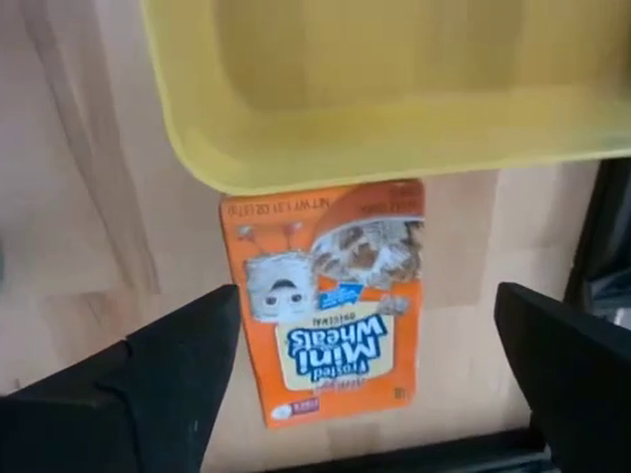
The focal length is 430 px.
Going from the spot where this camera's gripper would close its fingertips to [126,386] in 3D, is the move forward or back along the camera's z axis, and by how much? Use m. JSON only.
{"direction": "back", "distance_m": 0.047}

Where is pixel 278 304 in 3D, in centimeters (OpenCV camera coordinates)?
(-1.4, 2.7, 17.0)

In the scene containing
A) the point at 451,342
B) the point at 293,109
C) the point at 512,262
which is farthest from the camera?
the point at 451,342

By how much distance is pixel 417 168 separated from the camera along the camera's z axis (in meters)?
0.129

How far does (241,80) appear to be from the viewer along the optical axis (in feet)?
0.547

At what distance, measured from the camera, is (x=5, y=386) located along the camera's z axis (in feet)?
0.718

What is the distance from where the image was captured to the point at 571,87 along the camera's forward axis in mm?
181

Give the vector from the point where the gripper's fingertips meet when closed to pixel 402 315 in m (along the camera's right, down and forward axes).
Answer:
(0.021, 0.015, 0.070)

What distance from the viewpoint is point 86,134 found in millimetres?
169

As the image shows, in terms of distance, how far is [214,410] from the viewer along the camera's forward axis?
0.091m

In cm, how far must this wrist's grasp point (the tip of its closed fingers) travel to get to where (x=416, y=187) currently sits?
6.0

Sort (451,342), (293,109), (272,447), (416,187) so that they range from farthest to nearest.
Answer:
(272,447) → (451,342) → (293,109) → (416,187)

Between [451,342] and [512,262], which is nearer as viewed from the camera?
[512,262]

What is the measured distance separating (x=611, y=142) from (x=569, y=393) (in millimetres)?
96

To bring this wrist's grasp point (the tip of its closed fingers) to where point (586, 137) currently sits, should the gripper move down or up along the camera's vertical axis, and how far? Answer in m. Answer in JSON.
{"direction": "up", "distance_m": 0.052}

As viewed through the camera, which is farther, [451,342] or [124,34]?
[451,342]

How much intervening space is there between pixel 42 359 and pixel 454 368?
0.220 meters

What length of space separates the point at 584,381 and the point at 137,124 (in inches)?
6.56

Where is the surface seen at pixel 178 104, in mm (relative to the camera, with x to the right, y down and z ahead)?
(-36, -35, 114)

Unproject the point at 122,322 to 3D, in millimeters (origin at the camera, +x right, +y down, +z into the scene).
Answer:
(-92, 41, 210)

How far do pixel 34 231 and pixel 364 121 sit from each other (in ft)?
0.480

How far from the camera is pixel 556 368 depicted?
8.1 centimetres

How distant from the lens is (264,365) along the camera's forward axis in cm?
18.4

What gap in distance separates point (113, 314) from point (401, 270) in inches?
5.42

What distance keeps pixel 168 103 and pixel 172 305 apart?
0.406 feet

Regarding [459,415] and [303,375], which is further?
[459,415]

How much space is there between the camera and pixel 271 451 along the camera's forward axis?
0.264 meters
